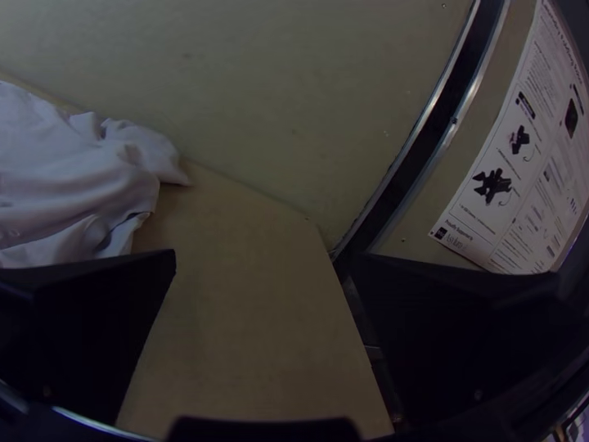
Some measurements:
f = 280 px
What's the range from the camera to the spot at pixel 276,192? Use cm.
~59.4 cm
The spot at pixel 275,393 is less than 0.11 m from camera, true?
no
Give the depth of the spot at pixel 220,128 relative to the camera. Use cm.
~50.8 cm
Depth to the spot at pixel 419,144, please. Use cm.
~58.8 cm
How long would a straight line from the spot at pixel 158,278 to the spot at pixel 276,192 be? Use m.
~0.510 m
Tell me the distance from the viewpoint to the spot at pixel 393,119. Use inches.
~21.9 in
